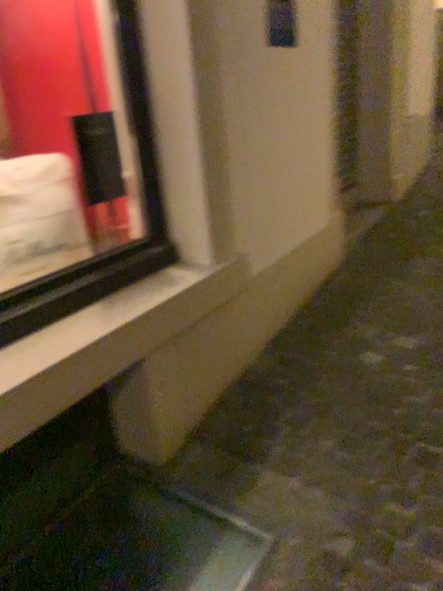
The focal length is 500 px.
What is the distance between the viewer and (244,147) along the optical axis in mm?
2137

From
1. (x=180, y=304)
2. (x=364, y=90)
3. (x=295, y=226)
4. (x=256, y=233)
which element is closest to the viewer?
(x=180, y=304)

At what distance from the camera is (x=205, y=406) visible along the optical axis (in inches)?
81.1

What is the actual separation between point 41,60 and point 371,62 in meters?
2.66

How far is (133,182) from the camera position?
6.14 ft

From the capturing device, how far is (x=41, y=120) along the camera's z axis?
2139mm

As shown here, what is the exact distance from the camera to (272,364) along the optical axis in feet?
7.43

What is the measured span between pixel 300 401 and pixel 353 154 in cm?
263

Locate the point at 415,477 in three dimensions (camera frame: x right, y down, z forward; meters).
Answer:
(0.64, 0.62, 1.64)

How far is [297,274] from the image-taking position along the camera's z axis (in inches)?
111

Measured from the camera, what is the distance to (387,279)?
114 inches

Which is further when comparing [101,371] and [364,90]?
[364,90]

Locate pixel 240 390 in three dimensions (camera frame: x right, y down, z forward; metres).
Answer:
(0.08, 0.43, 2.13)

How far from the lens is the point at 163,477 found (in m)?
1.75

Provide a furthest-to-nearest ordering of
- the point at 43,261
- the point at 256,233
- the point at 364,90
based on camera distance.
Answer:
1. the point at 364,90
2. the point at 256,233
3. the point at 43,261

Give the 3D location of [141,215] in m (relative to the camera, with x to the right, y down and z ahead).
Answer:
(-0.31, -0.29, 1.91)

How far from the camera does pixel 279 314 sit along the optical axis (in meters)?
2.62

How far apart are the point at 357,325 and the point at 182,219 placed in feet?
3.67

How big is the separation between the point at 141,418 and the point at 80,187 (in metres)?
0.96

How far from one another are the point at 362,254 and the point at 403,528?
2.06 metres

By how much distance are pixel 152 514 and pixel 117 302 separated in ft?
2.29

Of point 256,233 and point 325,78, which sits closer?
point 256,233

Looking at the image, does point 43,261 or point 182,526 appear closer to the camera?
point 182,526
